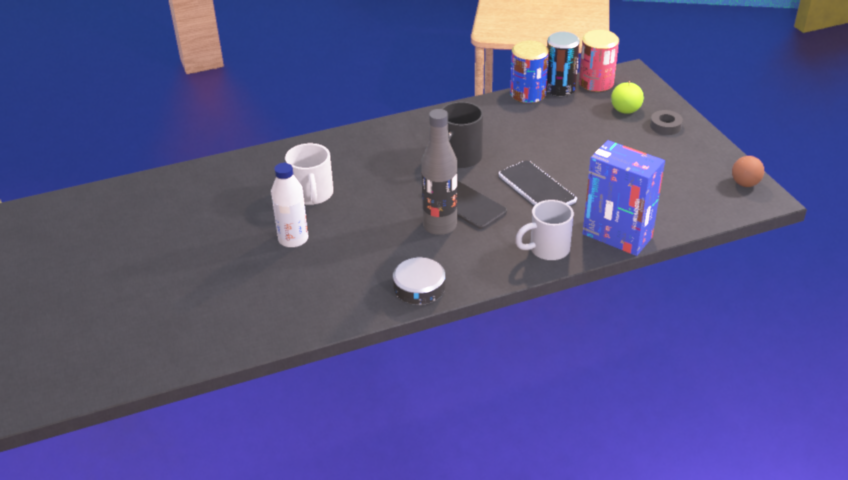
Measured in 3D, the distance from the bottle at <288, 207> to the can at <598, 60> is 0.76 m.
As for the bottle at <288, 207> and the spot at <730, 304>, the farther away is the spot at <730, 304>.
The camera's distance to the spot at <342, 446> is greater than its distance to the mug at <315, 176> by 0.75 m.
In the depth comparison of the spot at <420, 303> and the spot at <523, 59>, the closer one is the spot at <420, 303>.
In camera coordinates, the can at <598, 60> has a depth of 2.06 m.
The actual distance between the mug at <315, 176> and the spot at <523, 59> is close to 0.52 m.
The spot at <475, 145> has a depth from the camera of 1.89 m.
